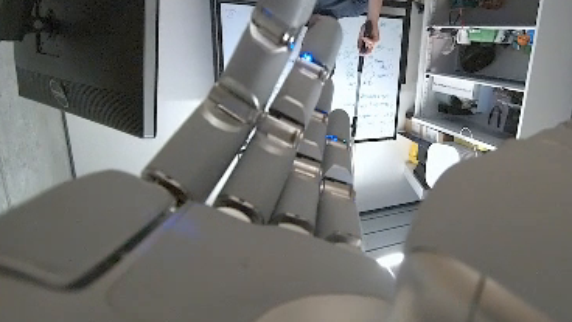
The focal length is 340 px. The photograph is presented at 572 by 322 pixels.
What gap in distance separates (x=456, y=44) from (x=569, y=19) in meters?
0.843

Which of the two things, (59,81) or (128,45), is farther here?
(59,81)

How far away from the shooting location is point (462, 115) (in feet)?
7.558

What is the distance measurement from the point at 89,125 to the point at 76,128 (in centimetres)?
5.9

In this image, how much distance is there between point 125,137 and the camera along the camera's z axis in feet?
7.402

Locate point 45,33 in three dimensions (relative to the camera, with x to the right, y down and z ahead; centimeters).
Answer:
(-53.3, -27.4, 91.2)

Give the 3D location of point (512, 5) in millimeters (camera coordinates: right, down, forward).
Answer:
(1394, -890, 1859)

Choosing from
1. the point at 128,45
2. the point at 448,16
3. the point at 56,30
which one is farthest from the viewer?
the point at 448,16

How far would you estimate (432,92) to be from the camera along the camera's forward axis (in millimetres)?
2550

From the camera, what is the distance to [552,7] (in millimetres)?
1439

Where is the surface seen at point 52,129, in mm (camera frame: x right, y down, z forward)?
(-1119, -149, 1981)

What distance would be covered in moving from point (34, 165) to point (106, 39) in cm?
121.9

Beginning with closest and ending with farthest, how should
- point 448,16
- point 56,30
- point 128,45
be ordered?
point 128,45 < point 56,30 < point 448,16

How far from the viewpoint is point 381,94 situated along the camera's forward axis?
2.418 m

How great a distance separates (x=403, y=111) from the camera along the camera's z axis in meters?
2.664

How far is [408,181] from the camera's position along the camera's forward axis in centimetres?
289.4

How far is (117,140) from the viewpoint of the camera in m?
2.253

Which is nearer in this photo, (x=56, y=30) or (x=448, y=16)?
(x=56, y=30)

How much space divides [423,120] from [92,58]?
2227 millimetres

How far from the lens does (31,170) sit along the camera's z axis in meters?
1.709

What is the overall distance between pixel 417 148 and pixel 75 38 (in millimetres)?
2401

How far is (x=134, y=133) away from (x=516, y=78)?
2.080 m
